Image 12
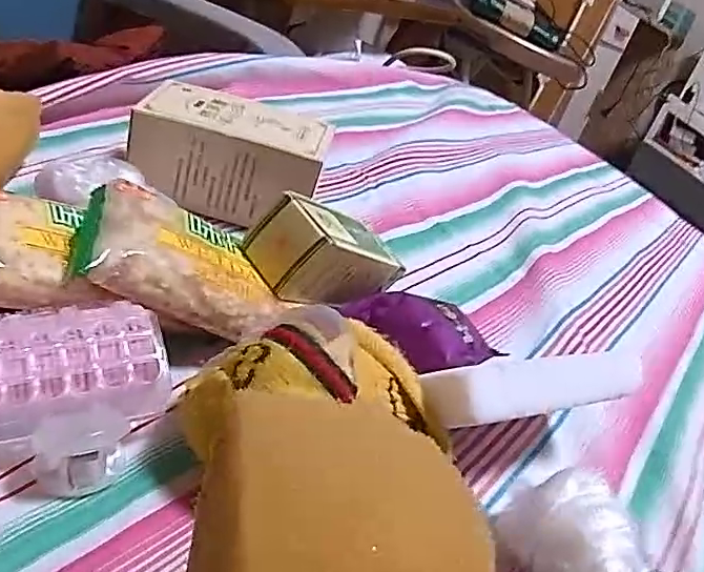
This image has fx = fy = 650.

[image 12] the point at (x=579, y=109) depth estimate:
2236 mm
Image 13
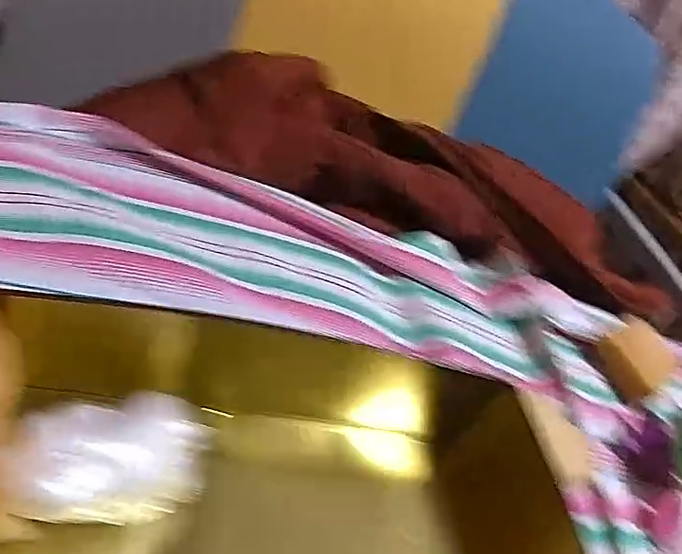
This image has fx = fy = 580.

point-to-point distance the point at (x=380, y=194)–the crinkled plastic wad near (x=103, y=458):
408 mm
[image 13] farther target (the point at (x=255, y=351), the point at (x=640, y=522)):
the point at (x=640, y=522)
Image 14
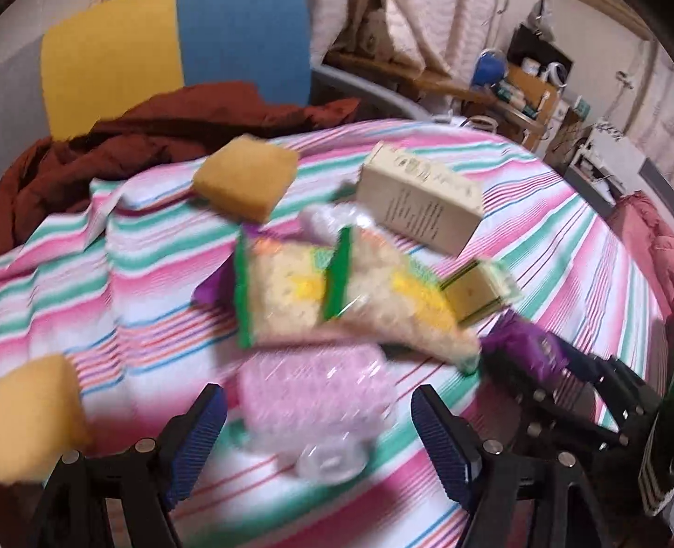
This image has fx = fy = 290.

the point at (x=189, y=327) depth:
146 mm
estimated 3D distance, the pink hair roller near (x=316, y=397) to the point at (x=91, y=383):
130 mm
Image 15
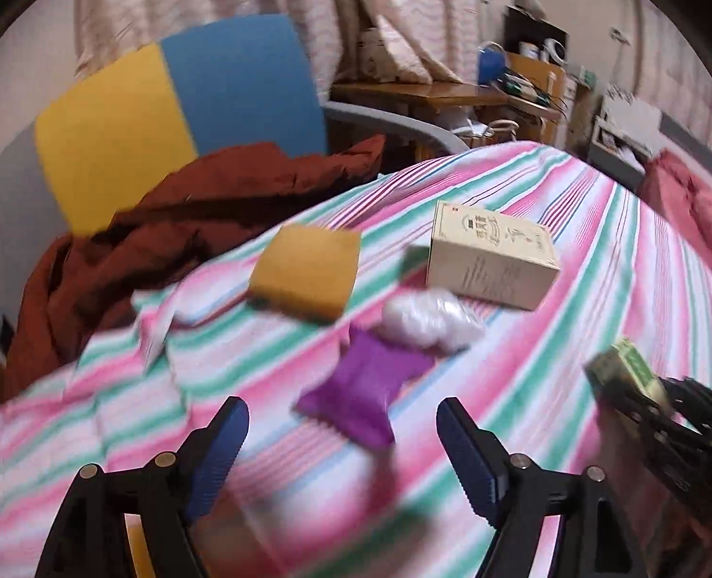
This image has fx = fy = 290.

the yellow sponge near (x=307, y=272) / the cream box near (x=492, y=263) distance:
125 mm
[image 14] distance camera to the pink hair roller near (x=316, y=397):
106 mm
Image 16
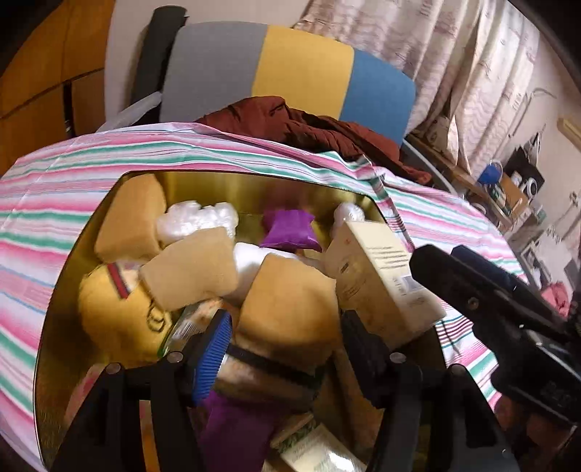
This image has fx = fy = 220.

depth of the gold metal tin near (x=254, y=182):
214 mm
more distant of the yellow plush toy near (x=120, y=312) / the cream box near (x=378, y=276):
the cream box
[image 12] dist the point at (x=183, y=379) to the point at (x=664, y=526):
208 mm
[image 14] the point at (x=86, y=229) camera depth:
174 mm
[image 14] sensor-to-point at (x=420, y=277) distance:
147 mm
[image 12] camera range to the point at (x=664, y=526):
241 mm
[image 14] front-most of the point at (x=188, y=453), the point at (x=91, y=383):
the point at (x=188, y=453)
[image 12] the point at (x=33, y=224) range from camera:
204 mm
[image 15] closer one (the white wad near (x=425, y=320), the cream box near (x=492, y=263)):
the white wad
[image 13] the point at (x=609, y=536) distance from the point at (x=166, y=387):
253 mm
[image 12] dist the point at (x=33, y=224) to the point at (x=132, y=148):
111 mm
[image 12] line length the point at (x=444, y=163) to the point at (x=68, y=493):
389 mm
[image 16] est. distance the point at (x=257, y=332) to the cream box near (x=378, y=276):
85 mm
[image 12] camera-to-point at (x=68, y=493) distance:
167 mm
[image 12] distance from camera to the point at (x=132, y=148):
305 mm
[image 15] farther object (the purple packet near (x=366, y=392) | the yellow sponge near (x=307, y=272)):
the yellow sponge
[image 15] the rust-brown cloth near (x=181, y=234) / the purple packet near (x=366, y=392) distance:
300 mm
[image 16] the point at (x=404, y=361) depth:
69 mm
